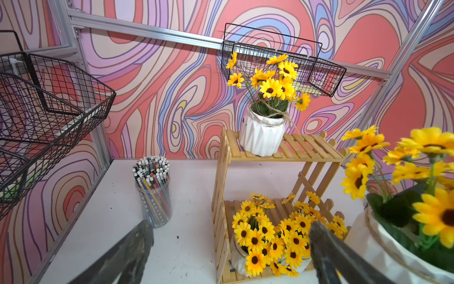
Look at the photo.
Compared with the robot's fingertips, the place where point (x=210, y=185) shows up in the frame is higher.
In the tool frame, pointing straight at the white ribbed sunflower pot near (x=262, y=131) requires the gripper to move down.
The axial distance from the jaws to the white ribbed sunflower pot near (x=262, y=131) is 0.217 m.
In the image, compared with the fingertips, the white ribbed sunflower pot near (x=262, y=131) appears higher.
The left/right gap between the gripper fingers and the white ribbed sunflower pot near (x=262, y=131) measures 0.067 m to the right.
